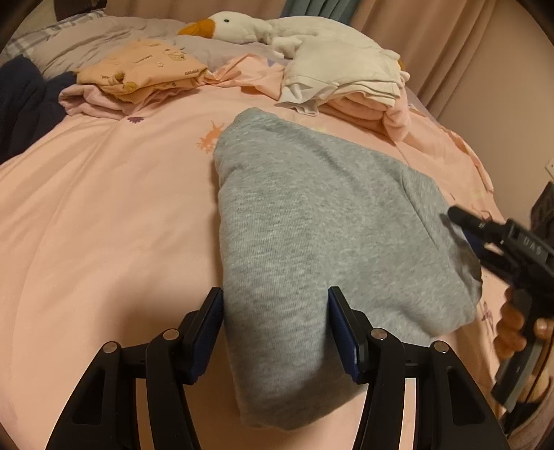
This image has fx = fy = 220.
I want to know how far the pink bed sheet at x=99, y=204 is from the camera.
I'd say 144 mm.
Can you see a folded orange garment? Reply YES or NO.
YES
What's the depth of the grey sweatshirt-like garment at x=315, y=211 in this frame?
I'd say 136 mm.
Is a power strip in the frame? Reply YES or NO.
NO
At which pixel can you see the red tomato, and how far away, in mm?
I can't find the red tomato in this picture.
